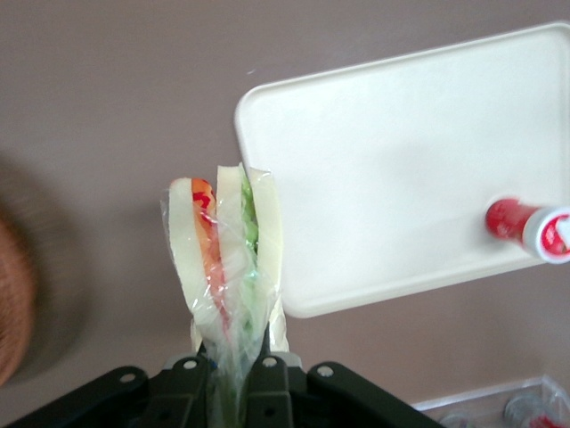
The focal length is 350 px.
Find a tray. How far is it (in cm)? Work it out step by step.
Location: (392, 160)
Edges: (398, 57), (447, 285)
Size in pixels = sqrt((447 - 398)**2 + (285 - 57)**2) = 233 px
Actual size ~ 27.4 cm
Depth = focal length * actual size / size in pixels = 350 * 27.4 / 233 = 41.2 cm
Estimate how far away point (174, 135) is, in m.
0.370
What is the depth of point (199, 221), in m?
0.154
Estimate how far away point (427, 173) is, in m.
0.395
